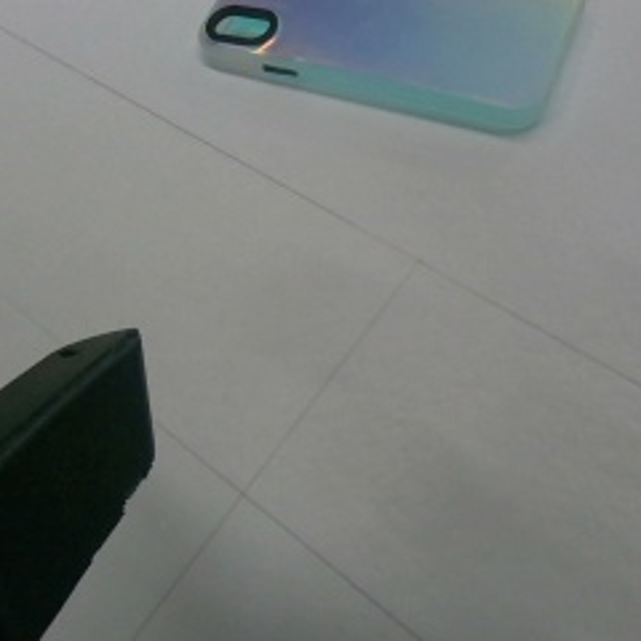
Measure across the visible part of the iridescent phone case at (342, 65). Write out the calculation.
Physical size ≈ 14.0 cm
Endpoints: (212, 65), (559, 65)
Size in pixels = 559 − 212 = 347 px
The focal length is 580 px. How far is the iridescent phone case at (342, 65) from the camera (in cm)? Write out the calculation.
Depth = focal length × physical size ÷ size in pixels = 580 × 14.0 ÷ 347 = 23.4 cm
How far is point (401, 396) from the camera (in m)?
0.179
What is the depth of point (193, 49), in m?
0.251
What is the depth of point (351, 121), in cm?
22.3
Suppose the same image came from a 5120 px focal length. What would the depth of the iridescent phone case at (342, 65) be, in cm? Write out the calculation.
Depth = focal length × physical size ÷ size in pixels = 5120 × 14.0 ÷ 347 = 206.6 cm
